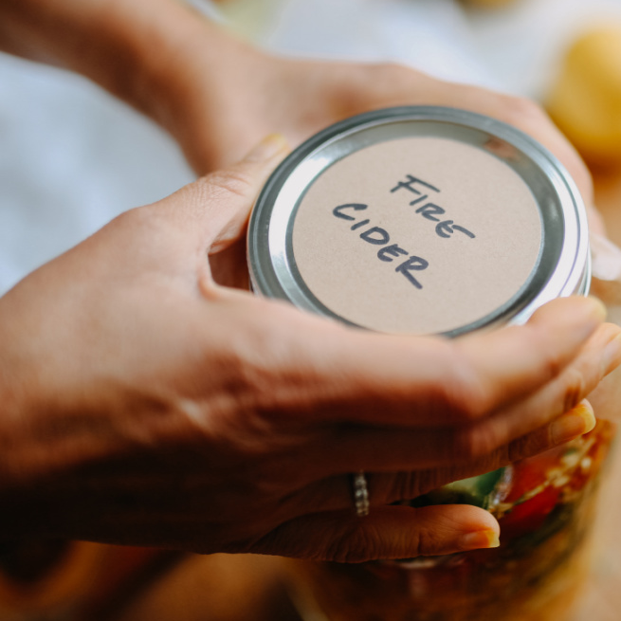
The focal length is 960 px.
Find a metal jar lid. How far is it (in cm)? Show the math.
Location: (420, 223)
Opposite edges: (249, 223), (588, 229)
Size in the image = √((588 − 249)² + (229 − 223)²) = 339 px
Physical size ≈ 8.1 cm
Depth = focal length × physical size ÷ size in the image = 960 × 8.1 ÷ 339 = 22.9 cm
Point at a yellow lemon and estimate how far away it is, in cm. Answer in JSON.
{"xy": [614, 93], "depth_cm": 42.9}
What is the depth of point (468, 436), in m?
0.198
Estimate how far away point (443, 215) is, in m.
0.232
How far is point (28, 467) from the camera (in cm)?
20.5
